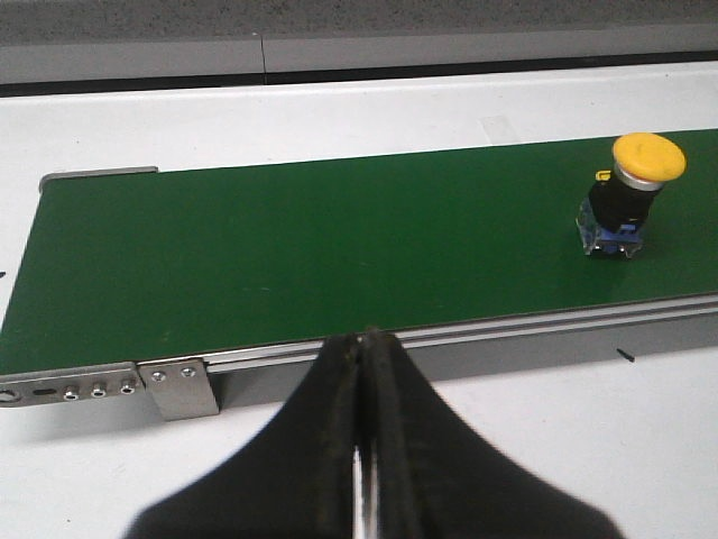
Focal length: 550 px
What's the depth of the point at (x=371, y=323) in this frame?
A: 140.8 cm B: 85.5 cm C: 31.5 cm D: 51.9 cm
C
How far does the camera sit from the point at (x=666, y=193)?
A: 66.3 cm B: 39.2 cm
B
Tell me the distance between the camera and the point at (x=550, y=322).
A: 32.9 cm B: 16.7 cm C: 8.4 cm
A
